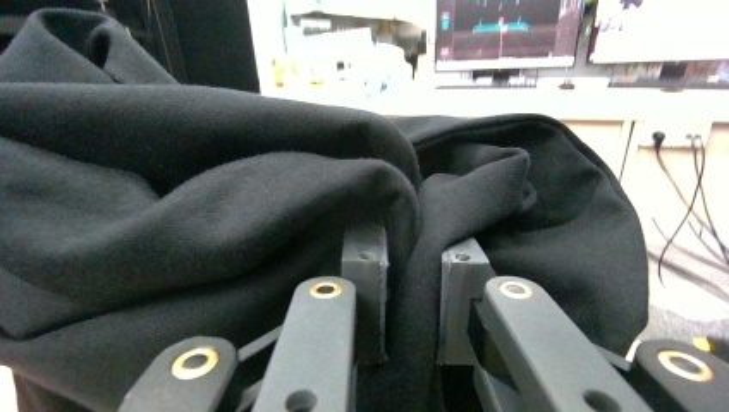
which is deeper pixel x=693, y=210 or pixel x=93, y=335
pixel x=693, y=210
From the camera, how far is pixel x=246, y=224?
80 mm
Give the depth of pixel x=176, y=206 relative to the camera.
79 mm
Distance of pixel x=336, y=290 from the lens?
72 mm
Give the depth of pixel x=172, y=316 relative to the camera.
81 mm
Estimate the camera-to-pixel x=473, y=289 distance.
80 mm
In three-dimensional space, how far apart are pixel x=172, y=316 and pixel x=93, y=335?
17 mm
